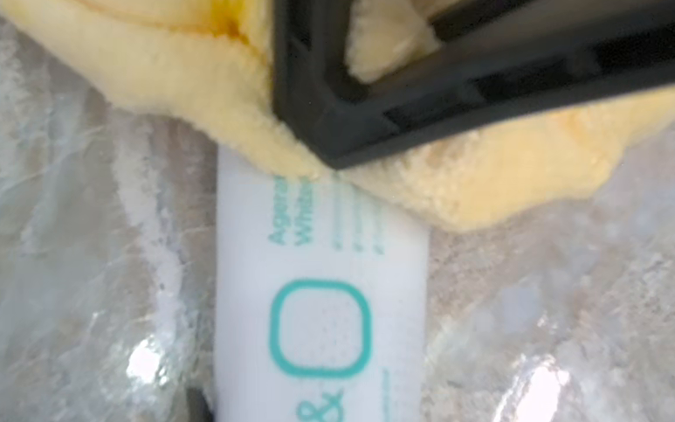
The distance between the lens and the surface at (631, 411) is 11.8 centimeters.
Relative to the camera, the surface at (322, 190) sits at a depth of 9.6 centimeters.
From the viewpoint of this photo, the surface at (150, 296) is 10.9 centimeters away.
From where the picture was taken, the surface at (136, 34) is about 9.5 centimeters away.
Measured from the camera, the surface at (284, 255) is 9.4 centimeters away.
